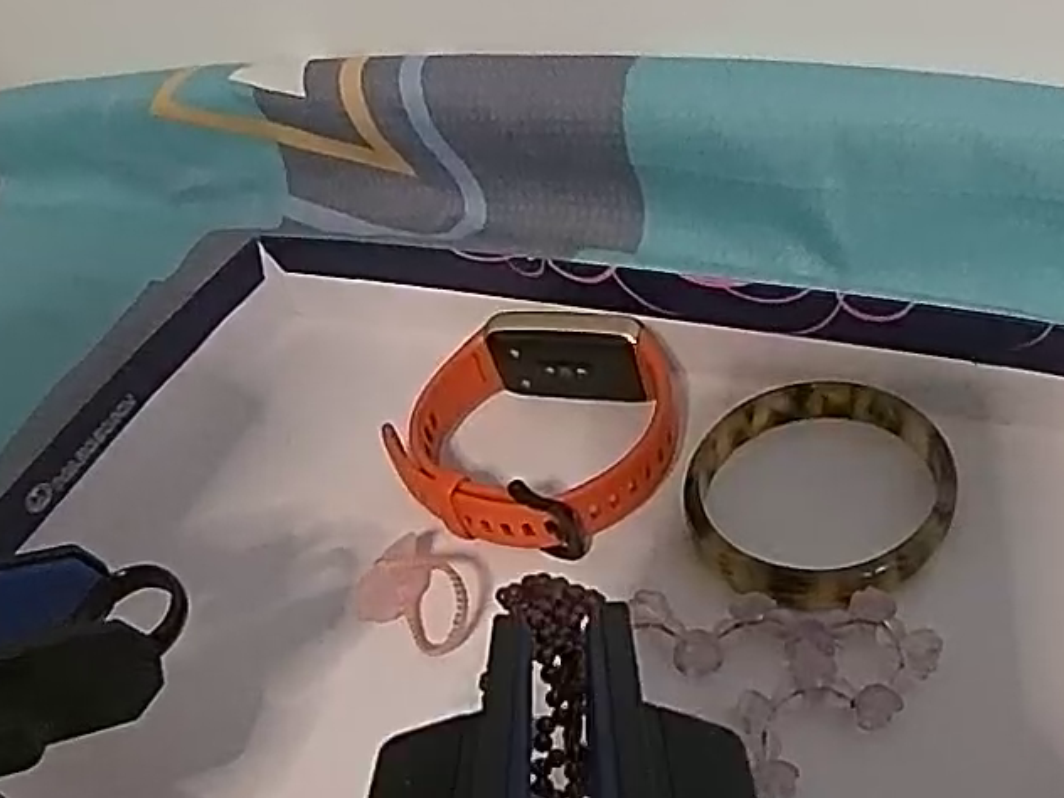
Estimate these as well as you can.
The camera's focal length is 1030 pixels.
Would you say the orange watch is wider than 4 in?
no

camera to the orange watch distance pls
approximately 10.5 in

